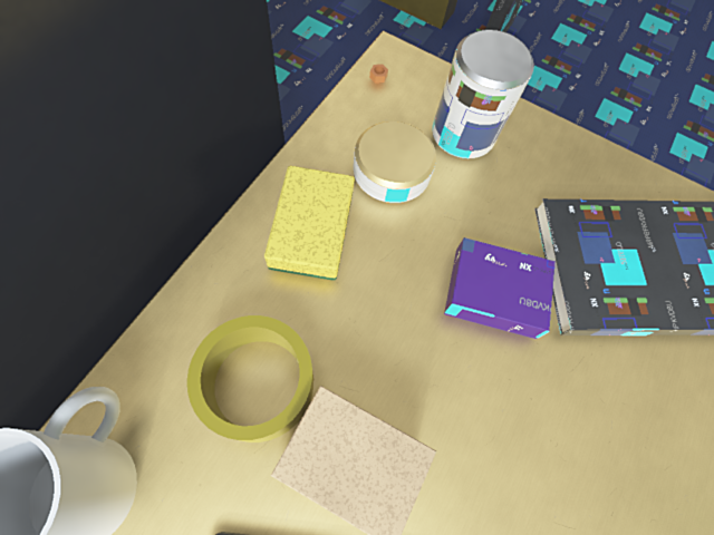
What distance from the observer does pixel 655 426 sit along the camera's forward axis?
397 mm

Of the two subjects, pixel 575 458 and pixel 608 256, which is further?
pixel 608 256

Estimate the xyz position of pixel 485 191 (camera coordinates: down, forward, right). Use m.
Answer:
(-0.083, 0.485, 0.141)

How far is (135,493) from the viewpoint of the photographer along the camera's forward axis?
35.0 cm

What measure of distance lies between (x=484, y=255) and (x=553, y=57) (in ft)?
5.802

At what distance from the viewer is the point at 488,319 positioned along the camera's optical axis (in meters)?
0.408

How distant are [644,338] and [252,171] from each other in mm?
716

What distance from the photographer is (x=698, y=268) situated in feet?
1.448

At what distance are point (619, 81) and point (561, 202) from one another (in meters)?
1.709

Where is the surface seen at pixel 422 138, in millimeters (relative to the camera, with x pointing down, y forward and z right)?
(-134, 463, 68)

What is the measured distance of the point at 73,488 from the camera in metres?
0.265

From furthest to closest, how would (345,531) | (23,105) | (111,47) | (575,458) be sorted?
(111,47)
(23,105)
(575,458)
(345,531)

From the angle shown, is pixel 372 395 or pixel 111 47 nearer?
pixel 372 395

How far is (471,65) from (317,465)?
36.0 cm

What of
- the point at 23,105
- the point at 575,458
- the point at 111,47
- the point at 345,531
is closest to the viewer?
the point at 345,531

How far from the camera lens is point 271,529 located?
0.347 m

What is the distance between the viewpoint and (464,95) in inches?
16.64

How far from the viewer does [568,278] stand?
16.83 inches

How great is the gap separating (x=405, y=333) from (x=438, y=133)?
22.7 cm

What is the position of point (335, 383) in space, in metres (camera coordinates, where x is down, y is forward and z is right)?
(0.103, 0.394, -0.019)

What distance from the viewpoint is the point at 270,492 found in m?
0.357

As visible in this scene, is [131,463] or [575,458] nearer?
[131,463]

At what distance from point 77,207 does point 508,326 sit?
0.513 metres
